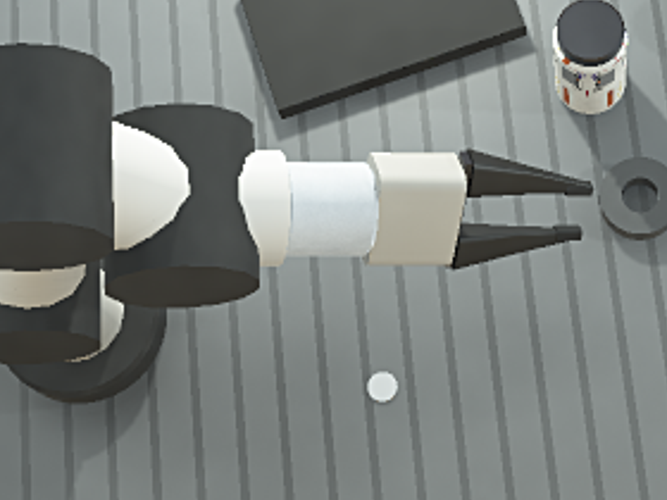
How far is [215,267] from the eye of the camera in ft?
3.857

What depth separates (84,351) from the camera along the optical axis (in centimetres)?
138.3

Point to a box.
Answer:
[379,10]

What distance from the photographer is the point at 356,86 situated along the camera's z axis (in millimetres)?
1539

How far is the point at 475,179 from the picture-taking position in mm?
1251

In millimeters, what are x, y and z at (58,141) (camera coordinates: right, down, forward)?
(-168, -67, 1086)

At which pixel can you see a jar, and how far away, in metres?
(589, 55), 1.403 metres

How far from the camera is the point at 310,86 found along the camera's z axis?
5.048 ft

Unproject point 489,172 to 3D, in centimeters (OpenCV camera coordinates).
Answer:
(11.3, -5.6, 125.1)

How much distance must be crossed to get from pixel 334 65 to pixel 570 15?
233 mm

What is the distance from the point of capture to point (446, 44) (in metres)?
1.532

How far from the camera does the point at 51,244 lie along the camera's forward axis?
1112 mm

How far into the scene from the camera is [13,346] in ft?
4.443
